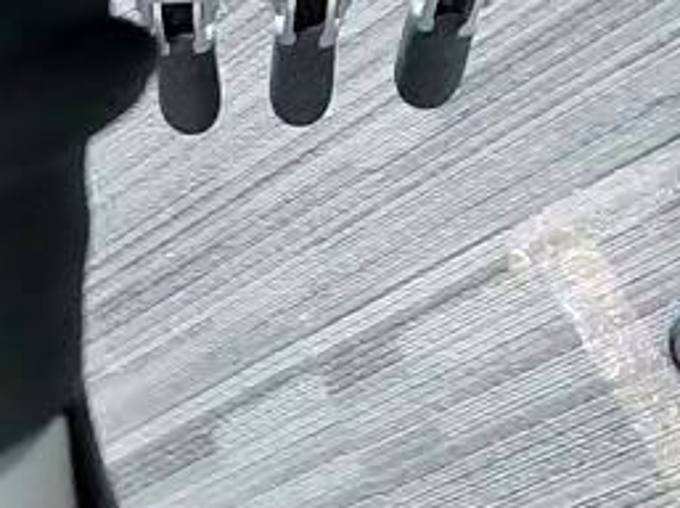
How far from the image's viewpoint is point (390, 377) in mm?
616

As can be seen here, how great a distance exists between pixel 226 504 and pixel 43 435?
62.9cm

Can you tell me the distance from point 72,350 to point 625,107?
542 millimetres

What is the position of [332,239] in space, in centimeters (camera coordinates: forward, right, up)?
(62.5, -0.7, 1.2)

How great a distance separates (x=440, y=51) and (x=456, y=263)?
1.434 ft

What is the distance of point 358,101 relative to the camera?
0.61 meters

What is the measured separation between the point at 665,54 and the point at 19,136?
1.835 ft

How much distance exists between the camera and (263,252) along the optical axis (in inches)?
25.38

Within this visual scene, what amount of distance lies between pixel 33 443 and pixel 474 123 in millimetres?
545

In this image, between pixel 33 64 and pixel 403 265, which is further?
pixel 403 265

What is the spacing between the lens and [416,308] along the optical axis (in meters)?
0.61

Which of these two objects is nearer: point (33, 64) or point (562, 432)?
point (33, 64)

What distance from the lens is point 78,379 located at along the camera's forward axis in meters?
0.07

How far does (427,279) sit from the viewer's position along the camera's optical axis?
0.60 m

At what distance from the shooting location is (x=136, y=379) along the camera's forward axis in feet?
2.26

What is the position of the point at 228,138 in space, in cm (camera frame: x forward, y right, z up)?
(65.0, -9.2, 9.6)

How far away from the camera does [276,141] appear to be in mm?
637

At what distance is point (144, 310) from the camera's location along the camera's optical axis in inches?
26.89

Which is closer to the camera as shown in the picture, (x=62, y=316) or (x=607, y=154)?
(x=62, y=316)

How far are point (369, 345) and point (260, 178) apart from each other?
6.14 inches

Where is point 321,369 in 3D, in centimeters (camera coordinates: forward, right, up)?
(63.2, -1.6, -8.7)
